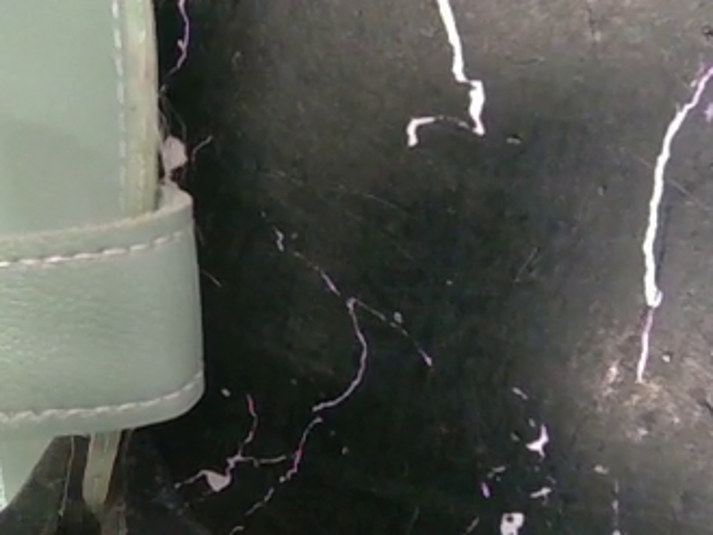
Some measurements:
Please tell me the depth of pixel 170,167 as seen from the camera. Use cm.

approx. 14.1 cm

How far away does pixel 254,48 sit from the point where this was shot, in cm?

approx. 13.6 cm

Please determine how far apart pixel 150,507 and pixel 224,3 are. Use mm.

approx. 72 mm

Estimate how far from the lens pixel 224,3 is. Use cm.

approx. 13.5 cm

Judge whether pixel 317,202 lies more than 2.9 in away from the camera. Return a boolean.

true

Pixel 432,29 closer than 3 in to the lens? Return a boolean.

false

